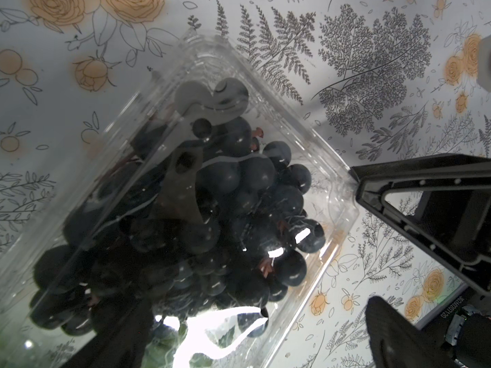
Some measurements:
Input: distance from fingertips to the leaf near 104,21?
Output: 17.3 cm
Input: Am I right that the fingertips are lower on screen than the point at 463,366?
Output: no
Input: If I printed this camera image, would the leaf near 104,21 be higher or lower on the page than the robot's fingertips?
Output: higher
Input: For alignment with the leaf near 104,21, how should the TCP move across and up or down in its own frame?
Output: 9.2 cm to the left, 10.4 cm up
